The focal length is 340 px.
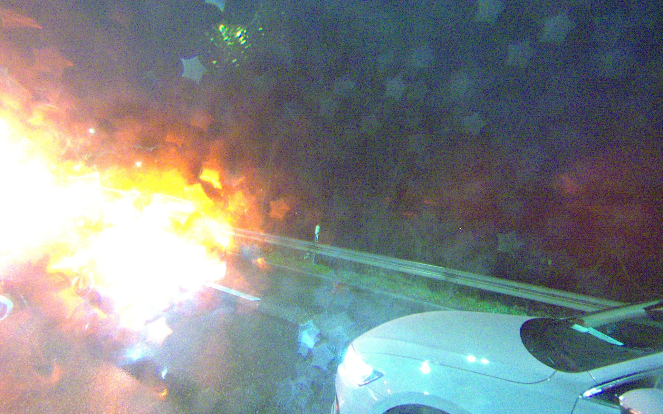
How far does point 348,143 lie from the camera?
13.2m

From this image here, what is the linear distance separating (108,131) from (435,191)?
34.6 m

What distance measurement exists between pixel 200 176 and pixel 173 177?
6.40ft

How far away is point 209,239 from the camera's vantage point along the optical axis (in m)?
4.94

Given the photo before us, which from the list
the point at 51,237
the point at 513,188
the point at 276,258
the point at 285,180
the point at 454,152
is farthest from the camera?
the point at 513,188

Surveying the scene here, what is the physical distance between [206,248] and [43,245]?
255 centimetres

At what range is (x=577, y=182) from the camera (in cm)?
1339

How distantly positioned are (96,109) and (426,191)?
43120mm

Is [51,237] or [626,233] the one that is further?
[626,233]

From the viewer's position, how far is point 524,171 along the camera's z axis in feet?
82.9

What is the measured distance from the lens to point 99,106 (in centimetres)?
3730

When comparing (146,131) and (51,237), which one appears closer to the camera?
(51,237)

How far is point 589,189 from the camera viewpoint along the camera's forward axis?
13.2 m

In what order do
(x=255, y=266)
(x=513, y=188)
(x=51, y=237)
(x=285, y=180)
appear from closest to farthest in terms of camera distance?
1. (x=51, y=237)
2. (x=255, y=266)
3. (x=285, y=180)
4. (x=513, y=188)

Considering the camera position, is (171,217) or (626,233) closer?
(171,217)

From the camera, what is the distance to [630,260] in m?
12.4

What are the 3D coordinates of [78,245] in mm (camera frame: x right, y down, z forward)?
(-3453, 376, 4632)

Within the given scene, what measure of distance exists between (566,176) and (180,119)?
37.0m

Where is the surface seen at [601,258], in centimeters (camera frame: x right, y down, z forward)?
(1036, 157, 1316)

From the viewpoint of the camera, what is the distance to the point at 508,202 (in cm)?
2313

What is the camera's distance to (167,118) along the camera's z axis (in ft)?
133

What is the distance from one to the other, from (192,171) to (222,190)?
12.2 feet

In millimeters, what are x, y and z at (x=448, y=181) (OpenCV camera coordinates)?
(4929, -1433, 14609)
